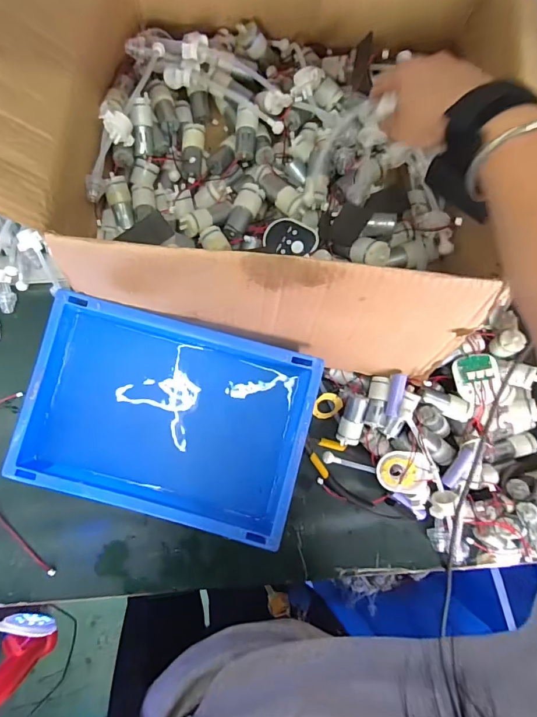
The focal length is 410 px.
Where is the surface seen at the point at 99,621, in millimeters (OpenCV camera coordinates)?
(-553, 854, 1244)

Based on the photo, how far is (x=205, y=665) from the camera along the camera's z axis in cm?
40.0

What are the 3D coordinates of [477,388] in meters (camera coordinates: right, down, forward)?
(0.242, 0.037, 0.530)

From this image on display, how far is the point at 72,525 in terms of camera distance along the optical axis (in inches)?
19.51

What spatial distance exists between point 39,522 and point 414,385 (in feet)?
1.658

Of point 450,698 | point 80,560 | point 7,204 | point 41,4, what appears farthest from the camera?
point 80,560

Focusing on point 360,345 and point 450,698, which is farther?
point 360,345

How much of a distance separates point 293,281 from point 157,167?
25.4 cm

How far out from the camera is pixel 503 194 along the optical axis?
0.990ft

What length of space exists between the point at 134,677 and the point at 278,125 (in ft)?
2.893

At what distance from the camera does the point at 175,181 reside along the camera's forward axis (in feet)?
1.632

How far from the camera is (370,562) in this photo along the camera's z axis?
550mm

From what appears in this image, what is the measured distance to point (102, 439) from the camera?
1.595 ft

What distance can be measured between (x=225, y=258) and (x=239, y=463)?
0.265 metres

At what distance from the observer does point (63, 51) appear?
1.230 ft

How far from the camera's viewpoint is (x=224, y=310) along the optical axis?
437mm

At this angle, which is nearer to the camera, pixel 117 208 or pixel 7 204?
pixel 7 204

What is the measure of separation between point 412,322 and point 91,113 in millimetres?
409

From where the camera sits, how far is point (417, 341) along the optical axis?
0.457 metres

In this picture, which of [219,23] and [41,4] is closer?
[41,4]

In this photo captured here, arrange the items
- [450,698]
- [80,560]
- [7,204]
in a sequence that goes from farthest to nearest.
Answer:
[80,560]
[7,204]
[450,698]

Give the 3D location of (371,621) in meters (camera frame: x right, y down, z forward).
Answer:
(0.278, 0.747, 1.206)

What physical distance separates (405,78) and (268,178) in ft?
0.543
